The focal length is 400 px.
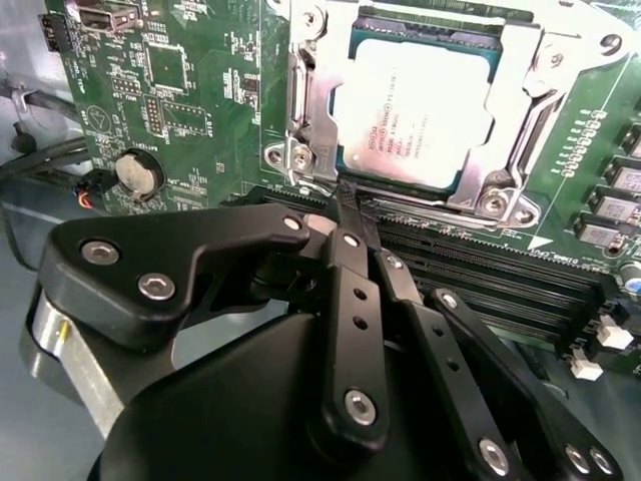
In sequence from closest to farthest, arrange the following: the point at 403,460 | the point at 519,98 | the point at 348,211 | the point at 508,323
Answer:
the point at 403,460 → the point at 519,98 → the point at 348,211 → the point at 508,323

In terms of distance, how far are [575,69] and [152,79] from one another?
14.3cm

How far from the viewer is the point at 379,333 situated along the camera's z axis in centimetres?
8.2

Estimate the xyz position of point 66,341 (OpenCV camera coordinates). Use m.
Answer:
(-0.045, 0.018, 0.070)

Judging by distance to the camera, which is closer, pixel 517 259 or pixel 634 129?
pixel 634 129

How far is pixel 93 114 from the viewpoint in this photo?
174 millimetres

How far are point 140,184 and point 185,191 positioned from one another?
0.067 feet

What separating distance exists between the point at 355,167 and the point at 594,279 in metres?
0.094

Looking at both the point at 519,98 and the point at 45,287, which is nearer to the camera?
the point at 45,287

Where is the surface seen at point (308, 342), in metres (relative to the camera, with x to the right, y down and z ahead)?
(-0.002, 0.021, 0.081)

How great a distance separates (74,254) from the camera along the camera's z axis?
6.8cm

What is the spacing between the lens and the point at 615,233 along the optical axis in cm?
12.6

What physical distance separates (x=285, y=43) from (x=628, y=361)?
0.599ft

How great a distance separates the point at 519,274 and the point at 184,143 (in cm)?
14.4

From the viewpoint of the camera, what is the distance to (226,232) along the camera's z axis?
9.3cm

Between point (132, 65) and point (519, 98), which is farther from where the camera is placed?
point (132, 65)

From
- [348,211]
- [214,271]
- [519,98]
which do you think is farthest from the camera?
[348,211]

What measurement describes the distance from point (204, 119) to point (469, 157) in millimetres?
100

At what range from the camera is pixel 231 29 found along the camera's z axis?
13.3cm

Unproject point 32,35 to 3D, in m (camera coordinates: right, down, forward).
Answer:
(-0.128, -0.091, 0.176)

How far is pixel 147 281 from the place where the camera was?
7.1 cm

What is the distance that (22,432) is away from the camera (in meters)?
0.132

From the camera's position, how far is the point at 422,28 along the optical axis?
4.39 inches
